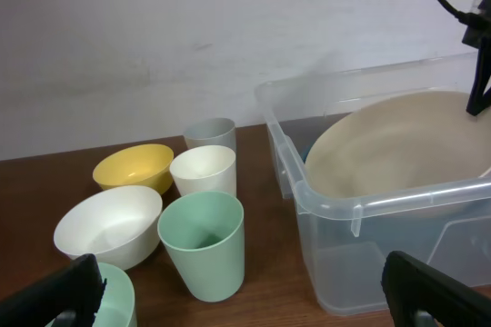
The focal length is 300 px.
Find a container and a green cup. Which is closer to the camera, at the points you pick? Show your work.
Container: pixel (459, 222), depth ≈ 19.0 cm
Green cup: pixel (201, 223), depth ≈ 29.5 cm
Comparison: 19.0 < 29.5
Closer: container
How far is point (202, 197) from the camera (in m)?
0.284
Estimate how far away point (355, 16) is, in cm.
52.6
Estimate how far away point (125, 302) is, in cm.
25.1
